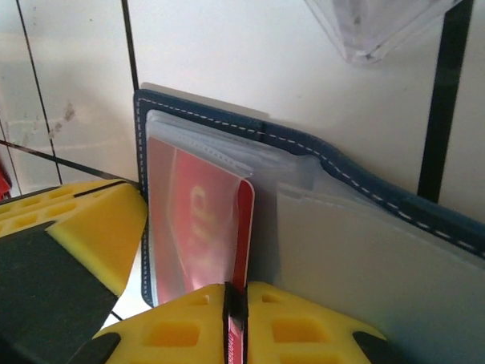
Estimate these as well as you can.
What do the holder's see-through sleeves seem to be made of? Clear, flexible plastic
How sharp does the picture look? Rather soft and slightly blurry
lateral delta fingertips to the red card located at column 244, row 220
(in centimeters) Use signs: + is left. -0.2
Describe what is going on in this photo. Yellow gripper fingers are holding the edge of a red card at an open holder with clear plastic sleeves and a dark blue stitched border. The holder lies on a white tiled surface with dark lines between the tiles. Part of a clear plastic object is visible at the top.
